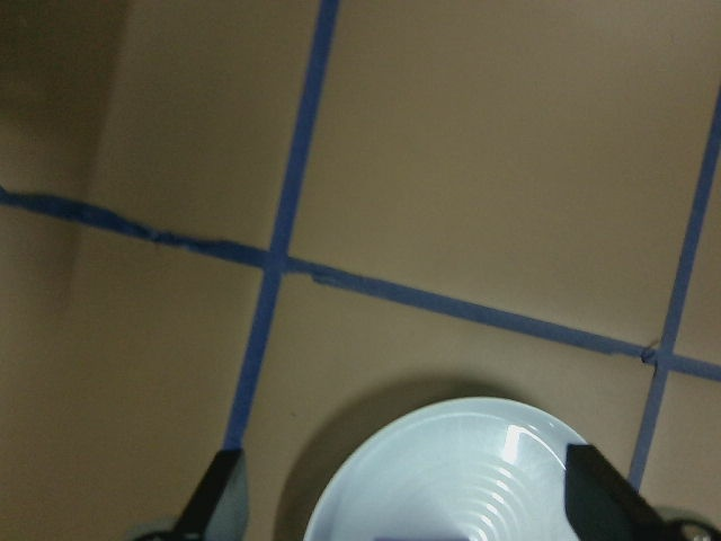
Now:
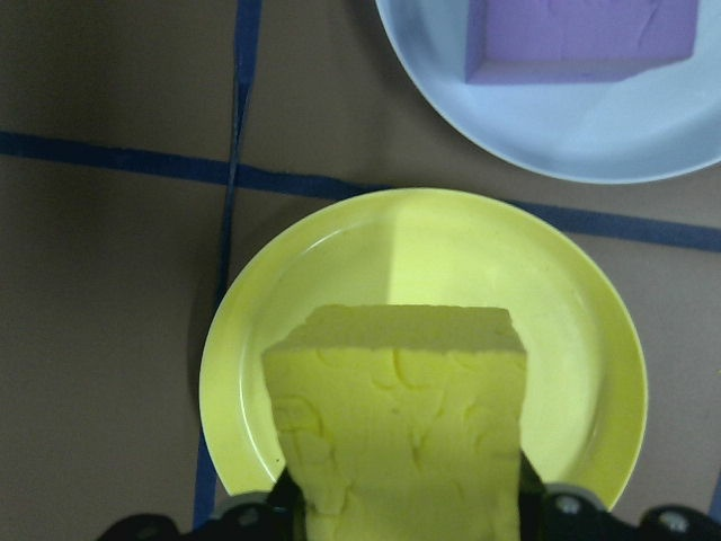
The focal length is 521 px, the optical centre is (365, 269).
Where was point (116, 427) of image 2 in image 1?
out of view
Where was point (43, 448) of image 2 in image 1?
out of view
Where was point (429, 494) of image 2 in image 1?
out of view
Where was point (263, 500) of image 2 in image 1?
on the gripper
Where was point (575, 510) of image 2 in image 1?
on the gripper
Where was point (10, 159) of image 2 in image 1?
out of view
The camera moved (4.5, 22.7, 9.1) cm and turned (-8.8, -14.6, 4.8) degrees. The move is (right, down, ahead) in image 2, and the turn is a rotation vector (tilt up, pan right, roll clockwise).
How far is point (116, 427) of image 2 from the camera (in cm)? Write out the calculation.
Match in image 1: out of view, so can't triangulate
Depth by eye ≈ 26.1 cm
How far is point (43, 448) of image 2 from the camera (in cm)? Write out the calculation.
Match in image 1: out of view, so can't triangulate
Depth by eye ≈ 26.6 cm
